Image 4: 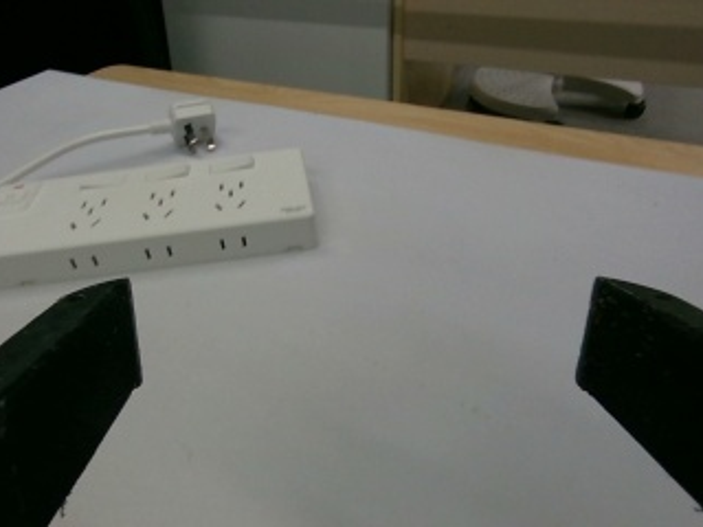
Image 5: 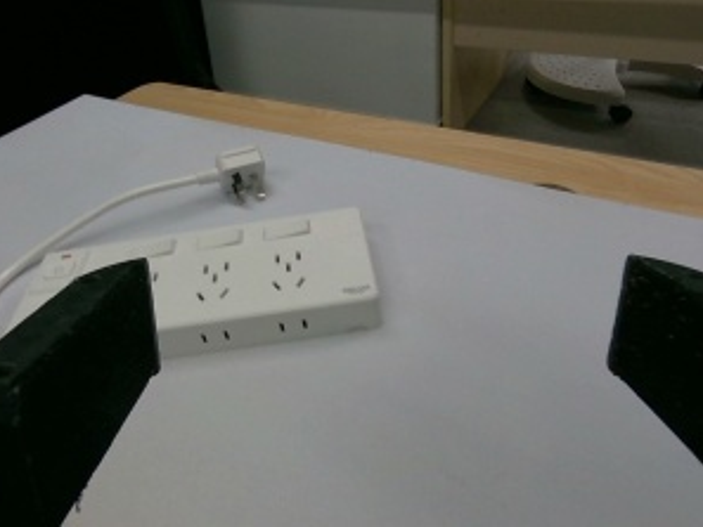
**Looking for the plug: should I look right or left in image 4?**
left

